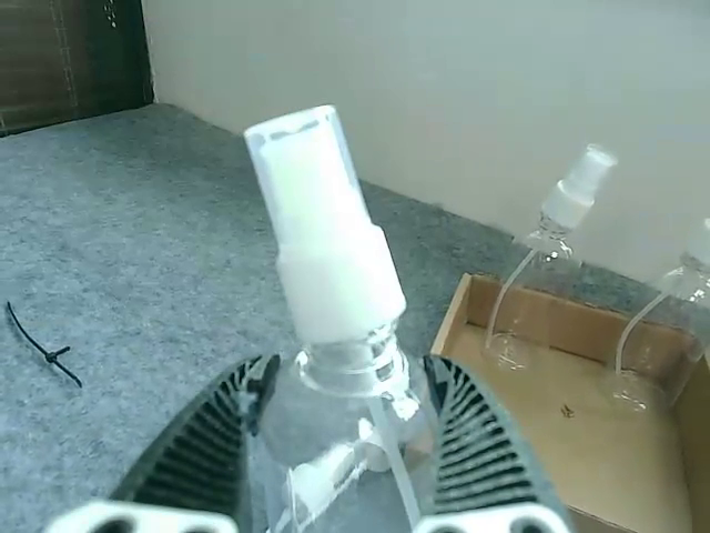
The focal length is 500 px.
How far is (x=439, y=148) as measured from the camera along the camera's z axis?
0.490 m

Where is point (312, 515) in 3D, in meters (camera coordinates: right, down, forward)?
(-0.011, 0.050, 0.101)

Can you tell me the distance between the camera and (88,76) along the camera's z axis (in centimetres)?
65.5

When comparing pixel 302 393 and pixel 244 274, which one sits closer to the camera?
pixel 302 393

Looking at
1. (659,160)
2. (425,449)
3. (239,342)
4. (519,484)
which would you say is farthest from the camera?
(659,160)

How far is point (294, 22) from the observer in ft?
1.729

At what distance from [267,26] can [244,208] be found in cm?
21.8

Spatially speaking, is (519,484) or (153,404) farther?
(153,404)

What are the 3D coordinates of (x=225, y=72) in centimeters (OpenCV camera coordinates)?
(-17.3, -23.7, 61.1)

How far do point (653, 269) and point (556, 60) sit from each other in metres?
0.191

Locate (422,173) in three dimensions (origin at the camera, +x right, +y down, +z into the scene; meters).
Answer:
(0.056, -0.096, 0.513)

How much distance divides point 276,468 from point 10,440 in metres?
0.229

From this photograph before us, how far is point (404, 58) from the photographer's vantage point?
0.473 meters

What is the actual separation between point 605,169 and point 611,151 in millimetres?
175

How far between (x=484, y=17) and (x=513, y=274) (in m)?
0.239

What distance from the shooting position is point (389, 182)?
539 millimetres

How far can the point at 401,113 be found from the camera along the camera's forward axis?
1.638 ft

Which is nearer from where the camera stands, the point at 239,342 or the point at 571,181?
the point at 571,181

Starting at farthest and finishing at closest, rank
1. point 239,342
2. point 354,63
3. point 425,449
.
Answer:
point 354,63 → point 239,342 → point 425,449

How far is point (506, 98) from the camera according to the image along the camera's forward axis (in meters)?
0.436

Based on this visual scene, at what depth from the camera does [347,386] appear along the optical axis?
0.334ft

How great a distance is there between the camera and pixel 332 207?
0.298 ft
